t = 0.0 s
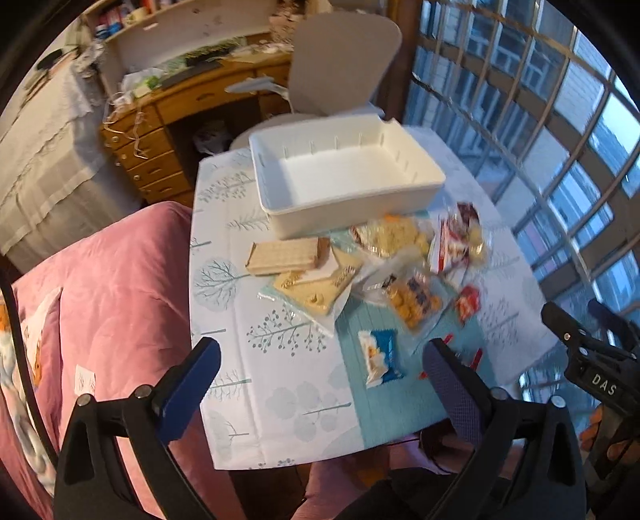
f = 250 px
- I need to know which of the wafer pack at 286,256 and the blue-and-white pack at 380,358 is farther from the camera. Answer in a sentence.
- In terms of distance to the camera, between the wafer pack at 286,256 and the blue-and-white pack at 380,358 the larger belongs to the wafer pack.
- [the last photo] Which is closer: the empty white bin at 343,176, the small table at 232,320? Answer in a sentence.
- The empty white bin at 343,176 and the small table at 232,320 differ in depth, and the closer of them is the small table.
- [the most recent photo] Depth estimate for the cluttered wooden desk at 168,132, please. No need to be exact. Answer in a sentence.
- The cluttered wooden desk at 168,132 appears at a camera distance of 93 cm.
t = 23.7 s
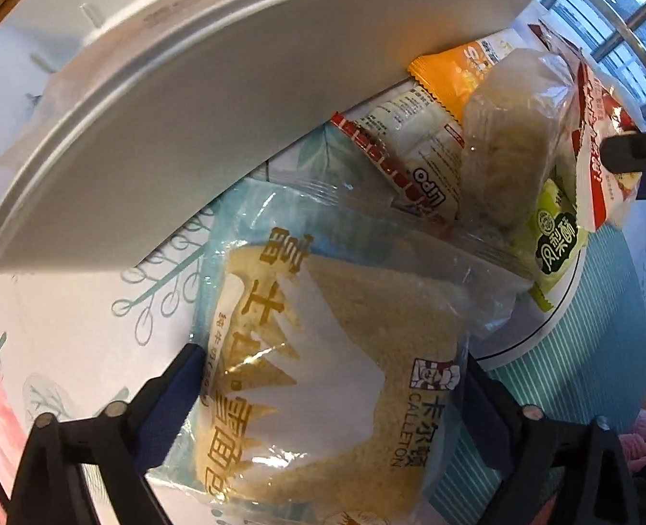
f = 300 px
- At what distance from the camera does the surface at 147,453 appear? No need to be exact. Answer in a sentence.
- The range from the camera to the surface at 147,453 is 6 cm.
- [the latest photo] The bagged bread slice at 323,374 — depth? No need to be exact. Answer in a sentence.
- From where the picture was taken, the bagged bread slice at 323,374 is about 9 cm away.
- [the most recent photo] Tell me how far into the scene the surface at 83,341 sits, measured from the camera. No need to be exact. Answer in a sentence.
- From the lens, the surface at 83,341 is about 11 cm away.
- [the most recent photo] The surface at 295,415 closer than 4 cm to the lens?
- no
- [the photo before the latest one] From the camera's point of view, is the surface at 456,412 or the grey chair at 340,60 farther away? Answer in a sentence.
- Of the grey chair at 340,60 and the surface at 456,412, the one sitting further away is the grey chair at 340,60.
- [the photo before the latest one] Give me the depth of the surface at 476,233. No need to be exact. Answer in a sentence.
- Measured from the camera, the surface at 476,233 is 38 cm away.
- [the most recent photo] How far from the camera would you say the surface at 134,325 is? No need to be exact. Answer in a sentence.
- The range from the camera to the surface at 134,325 is 11 cm.
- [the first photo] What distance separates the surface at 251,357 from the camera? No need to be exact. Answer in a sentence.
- Measured from the camera, the surface at 251,357 is 34 cm away.
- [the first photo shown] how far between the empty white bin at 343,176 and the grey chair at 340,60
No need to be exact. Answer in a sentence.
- The direct distance between the empty white bin at 343,176 and the grey chair at 340,60 works out to 58 cm.
